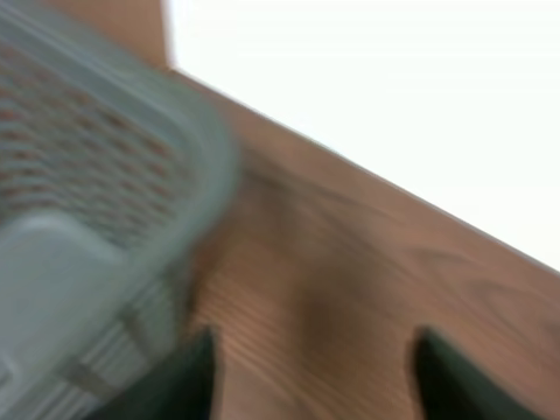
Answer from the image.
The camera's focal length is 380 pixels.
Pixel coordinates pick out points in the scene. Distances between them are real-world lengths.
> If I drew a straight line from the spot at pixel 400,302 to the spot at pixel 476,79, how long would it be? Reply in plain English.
The segment joining the spot at pixel 400,302 and the spot at pixel 476,79 has a length of 28.6 cm.
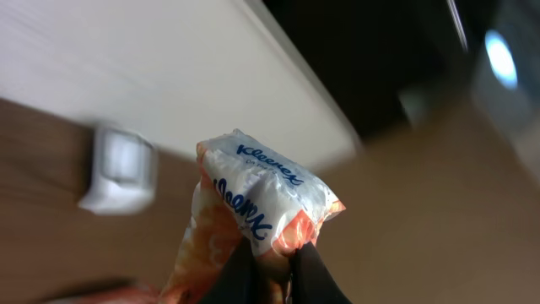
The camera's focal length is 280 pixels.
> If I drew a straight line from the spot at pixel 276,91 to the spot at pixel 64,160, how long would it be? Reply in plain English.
The segment joining the spot at pixel 276,91 and the spot at pixel 64,160 has a length of 39.6 cm.
